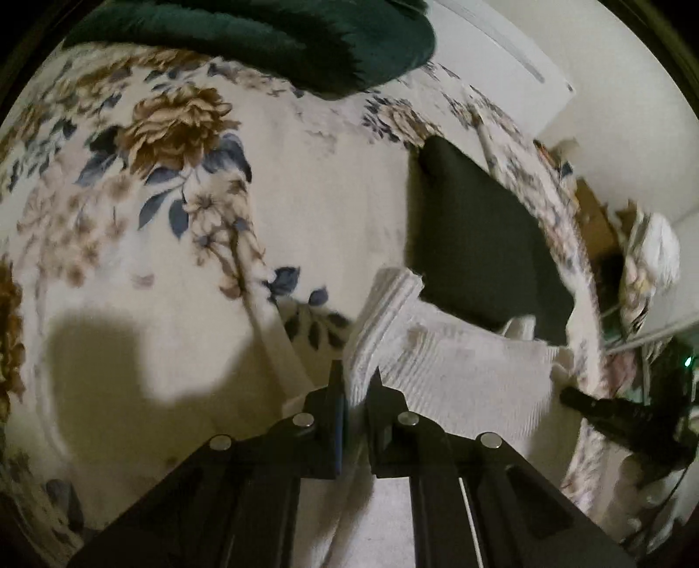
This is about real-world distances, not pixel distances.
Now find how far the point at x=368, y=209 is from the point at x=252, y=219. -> It's about 118 mm.
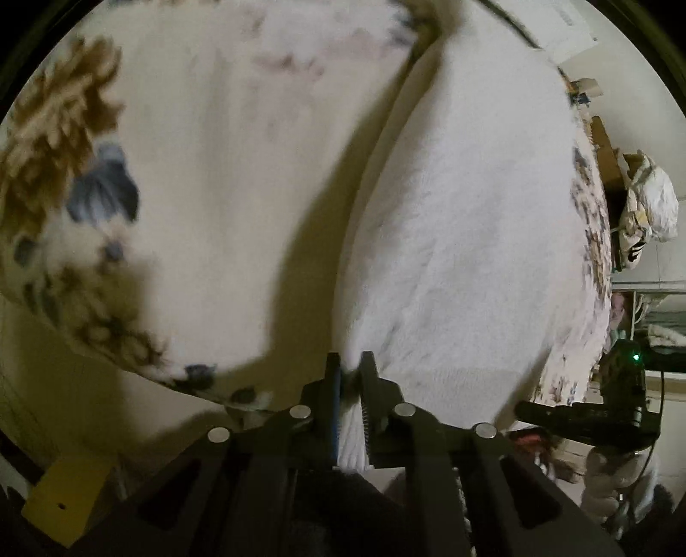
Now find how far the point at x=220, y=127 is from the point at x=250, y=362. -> It's about 116 mm.
